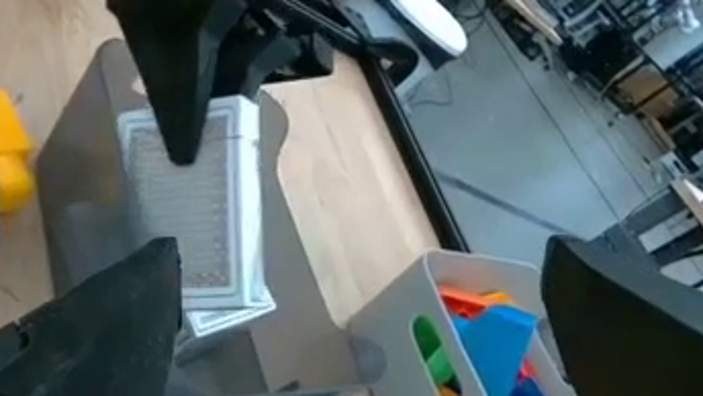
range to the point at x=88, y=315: 2.9 inches.
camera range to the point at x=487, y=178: 139.5 inches.
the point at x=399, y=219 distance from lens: 25.2 inches.
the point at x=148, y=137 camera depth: 11.3 inches.
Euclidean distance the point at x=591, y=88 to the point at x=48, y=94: 211.0 inches.
